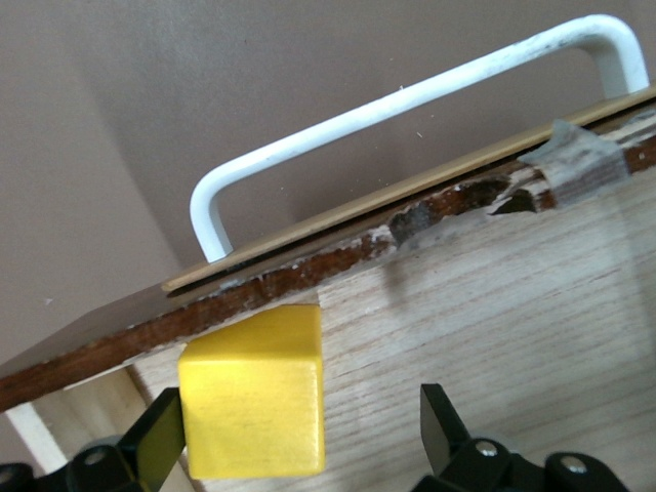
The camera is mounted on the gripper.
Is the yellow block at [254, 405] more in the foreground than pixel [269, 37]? Yes.
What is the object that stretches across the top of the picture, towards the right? A white handle
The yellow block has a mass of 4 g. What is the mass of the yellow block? 4 g
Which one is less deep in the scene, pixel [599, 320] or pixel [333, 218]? Of pixel [599, 320] and pixel [333, 218], the shallower in depth is pixel [333, 218].
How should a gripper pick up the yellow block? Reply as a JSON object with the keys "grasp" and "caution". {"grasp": "Close the fingers on two opposite sides of the block", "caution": "Keep the fingers clear of the worn wooden edge beside it"}
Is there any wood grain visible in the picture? Yes, there is.
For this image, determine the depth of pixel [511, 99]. The range from the camera to pixel [511, 99] is 26.2 cm.
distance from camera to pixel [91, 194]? The z-distance from the camera to pixel [91, 194] is 26.6 cm.
